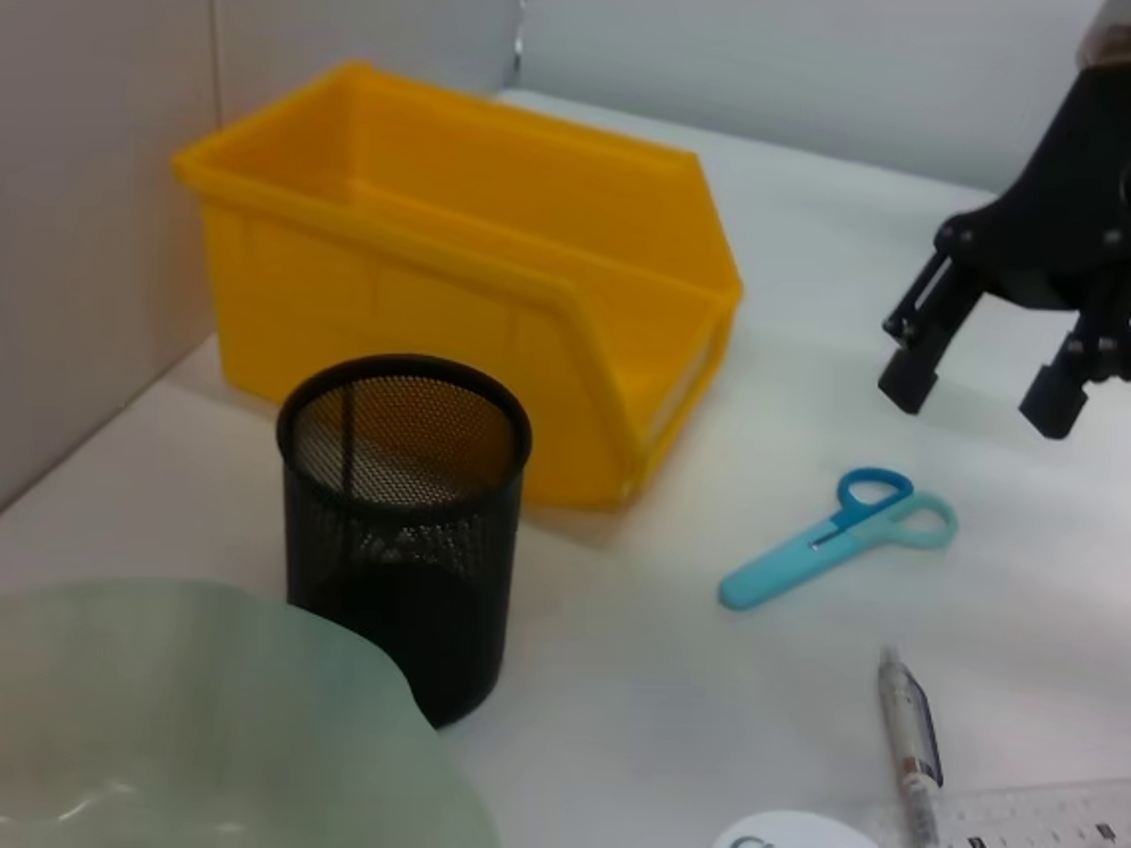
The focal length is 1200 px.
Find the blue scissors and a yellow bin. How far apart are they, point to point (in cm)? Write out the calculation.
Blue scissors: at (837, 538), depth: about 50.7 cm
Yellow bin: at (459, 295), depth: about 47.0 cm
Gap in the image plane: about 18.6 cm
Depth gap = 50.7 - 47.0 = 3.7 cm
Straight-line distance = sqrt(gap in the image plane^2 + depth gap^2) = sqrt(18.6^2 + 3.7^2) = 19.0 cm
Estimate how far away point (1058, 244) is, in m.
0.360
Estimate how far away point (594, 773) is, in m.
0.410
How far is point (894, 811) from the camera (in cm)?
40.5
